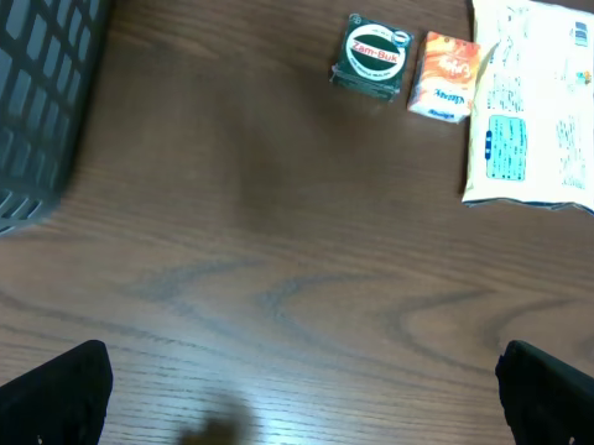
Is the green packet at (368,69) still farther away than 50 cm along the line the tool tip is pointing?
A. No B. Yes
A.
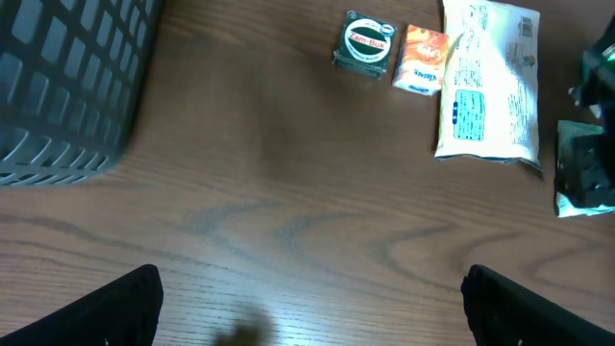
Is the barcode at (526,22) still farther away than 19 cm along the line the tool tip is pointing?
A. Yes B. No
A.
